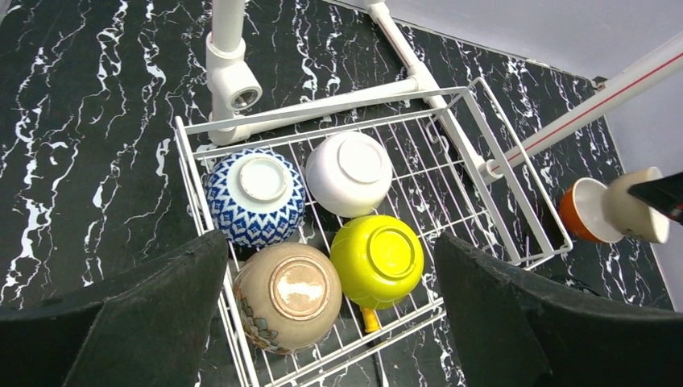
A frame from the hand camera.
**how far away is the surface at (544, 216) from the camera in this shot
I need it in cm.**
61.7cm

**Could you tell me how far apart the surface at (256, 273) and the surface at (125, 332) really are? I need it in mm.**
245mm

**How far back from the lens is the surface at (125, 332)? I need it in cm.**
7.7cm

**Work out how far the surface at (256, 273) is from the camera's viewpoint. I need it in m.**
0.318m

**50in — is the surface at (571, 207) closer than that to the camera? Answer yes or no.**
yes

